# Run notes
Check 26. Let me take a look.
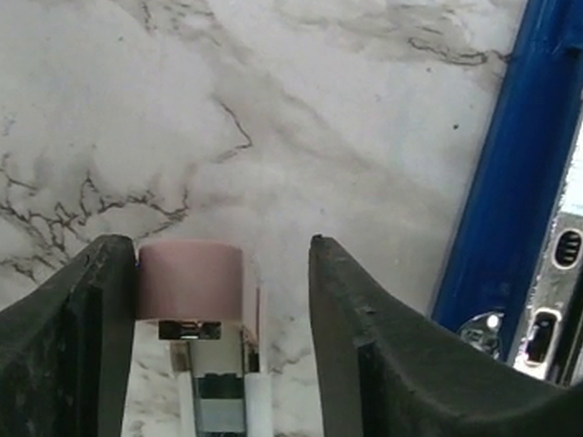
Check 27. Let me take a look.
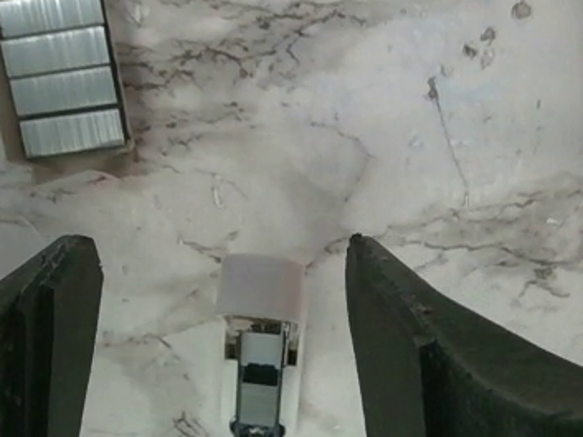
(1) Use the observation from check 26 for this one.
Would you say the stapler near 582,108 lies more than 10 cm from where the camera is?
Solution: Yes.
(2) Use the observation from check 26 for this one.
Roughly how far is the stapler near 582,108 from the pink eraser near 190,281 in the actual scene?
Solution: About 9.8 cm.
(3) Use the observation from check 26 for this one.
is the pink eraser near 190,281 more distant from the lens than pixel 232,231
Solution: No.
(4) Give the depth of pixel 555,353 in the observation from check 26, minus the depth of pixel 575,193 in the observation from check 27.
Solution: -5.4 cm.
